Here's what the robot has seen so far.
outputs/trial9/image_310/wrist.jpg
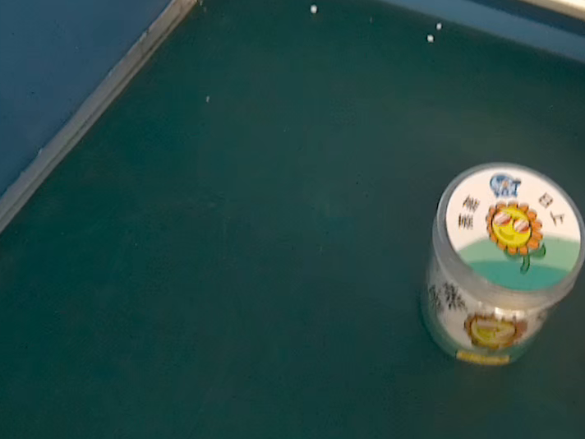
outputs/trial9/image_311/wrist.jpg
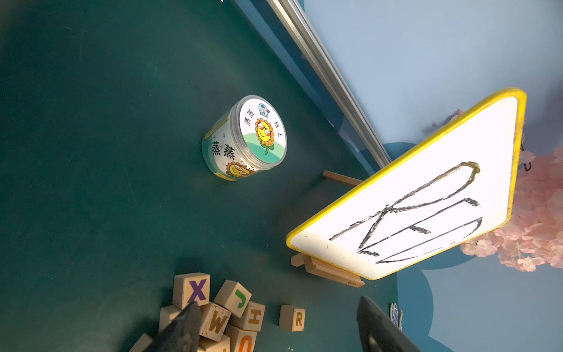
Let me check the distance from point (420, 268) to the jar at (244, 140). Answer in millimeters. 895
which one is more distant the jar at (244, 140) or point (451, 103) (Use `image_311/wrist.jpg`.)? point (451, 103)
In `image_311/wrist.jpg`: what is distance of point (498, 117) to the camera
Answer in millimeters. 181
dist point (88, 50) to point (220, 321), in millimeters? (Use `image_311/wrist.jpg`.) 297
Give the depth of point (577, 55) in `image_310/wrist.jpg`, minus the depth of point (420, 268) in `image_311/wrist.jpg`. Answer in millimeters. -313
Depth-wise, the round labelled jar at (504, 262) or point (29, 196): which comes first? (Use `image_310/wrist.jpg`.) round labelled jar at (504, 262)
